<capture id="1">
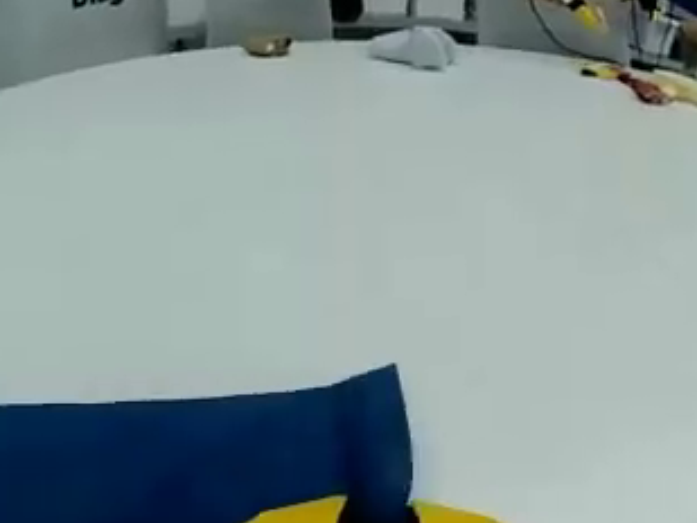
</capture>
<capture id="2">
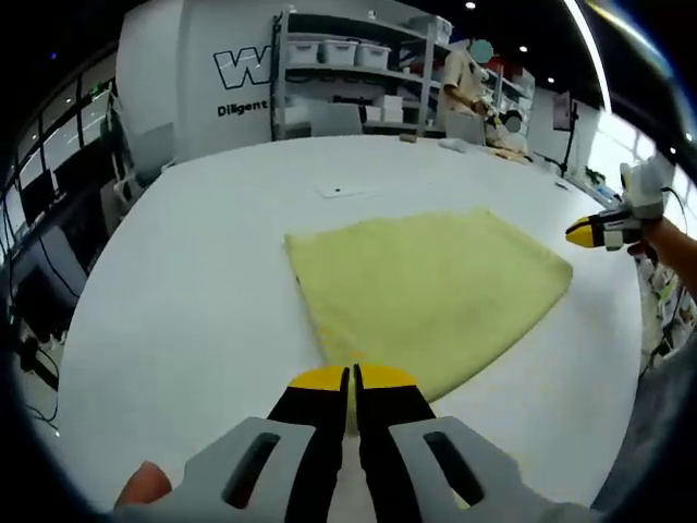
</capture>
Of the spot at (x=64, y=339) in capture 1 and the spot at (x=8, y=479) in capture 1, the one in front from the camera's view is the spot at (x=8, y=479) in capture 1.
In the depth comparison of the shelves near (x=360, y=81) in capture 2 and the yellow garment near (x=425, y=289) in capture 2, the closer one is the yellow garment.
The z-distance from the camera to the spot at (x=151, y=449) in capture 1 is 13.0 cm.
